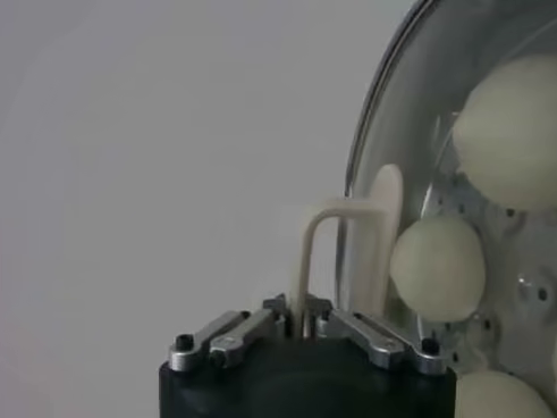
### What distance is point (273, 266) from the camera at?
Roughly 21.4 in

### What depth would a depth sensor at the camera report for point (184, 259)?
Roughly 20.9 in

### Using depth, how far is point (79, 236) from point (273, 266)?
Roughly 10.7 in

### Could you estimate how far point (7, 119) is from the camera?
Roughly 19.1 in

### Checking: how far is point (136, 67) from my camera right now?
Roughly 18.9 in

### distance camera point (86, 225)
Roughly 20.1 in

